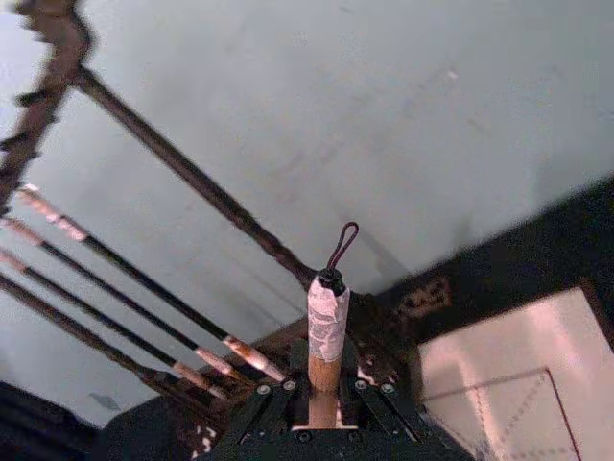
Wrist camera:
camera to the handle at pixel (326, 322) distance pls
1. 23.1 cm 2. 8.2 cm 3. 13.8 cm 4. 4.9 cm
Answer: 3
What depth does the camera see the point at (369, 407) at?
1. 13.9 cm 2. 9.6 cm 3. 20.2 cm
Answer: 1
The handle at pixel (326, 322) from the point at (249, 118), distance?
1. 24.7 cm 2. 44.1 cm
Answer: 1
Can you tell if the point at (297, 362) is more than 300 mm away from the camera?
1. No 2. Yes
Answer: 1
